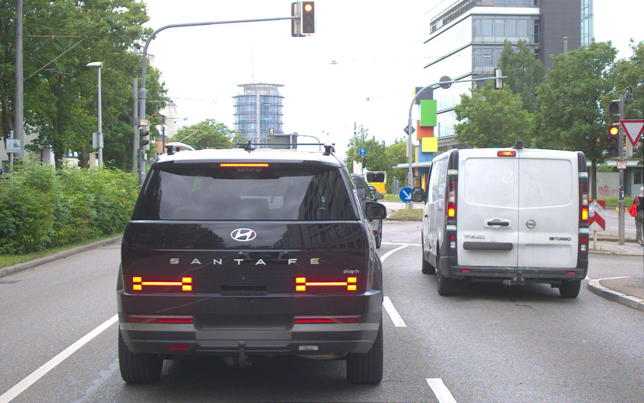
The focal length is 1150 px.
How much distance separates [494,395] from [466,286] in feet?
21.5

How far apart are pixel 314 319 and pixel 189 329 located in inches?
31.6

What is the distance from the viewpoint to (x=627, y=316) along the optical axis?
13.3m

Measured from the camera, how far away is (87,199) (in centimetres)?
2459

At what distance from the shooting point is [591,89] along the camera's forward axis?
67986mm

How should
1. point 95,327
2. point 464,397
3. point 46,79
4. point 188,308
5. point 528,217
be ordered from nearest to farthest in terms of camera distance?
1. point 188,308
2. point 464,397
3. point 95,327
4. point 528,217
5. point 46,79

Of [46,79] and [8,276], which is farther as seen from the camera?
[46,79]

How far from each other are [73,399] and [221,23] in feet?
83.4

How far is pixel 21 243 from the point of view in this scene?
2154 centimetres

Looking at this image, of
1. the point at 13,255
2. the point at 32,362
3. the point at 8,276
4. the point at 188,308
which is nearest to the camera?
the point at 188,308

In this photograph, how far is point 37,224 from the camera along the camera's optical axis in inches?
868

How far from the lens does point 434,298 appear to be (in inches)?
594

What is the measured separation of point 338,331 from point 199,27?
2643 cm

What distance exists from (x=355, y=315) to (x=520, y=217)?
7.24 metres

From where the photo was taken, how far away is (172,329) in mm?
7355

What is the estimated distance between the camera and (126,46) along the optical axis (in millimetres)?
61794

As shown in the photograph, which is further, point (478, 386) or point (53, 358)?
point (53, 358)

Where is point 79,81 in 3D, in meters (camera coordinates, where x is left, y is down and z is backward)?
(11.34, -5.45, -54.16)

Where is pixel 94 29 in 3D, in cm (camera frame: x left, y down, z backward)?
(991, -733, -5056)

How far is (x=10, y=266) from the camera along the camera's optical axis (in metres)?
19.7

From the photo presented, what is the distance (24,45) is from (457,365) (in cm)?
4102

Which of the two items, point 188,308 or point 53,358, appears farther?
point 53,358

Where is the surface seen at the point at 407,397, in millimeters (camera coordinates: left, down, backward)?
(-630, 1422, -8247)
